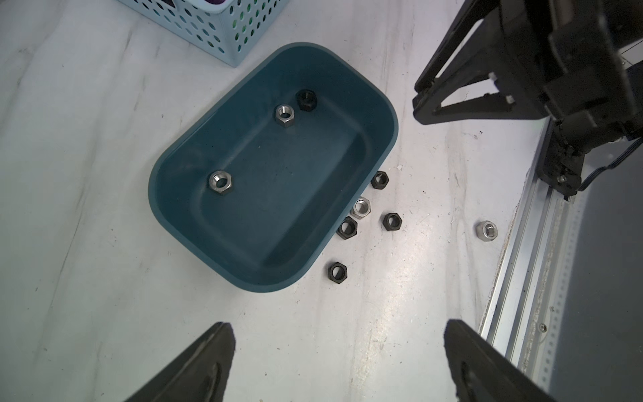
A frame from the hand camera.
Would the shiny silver nut near (x=219, y=182) be left of centre in a horizontally flipped copy of this image? -> no
Suppose the left side of the image were blacked out. Would the shiny silver nut near (x=219, y=182) be hidden? -> yes
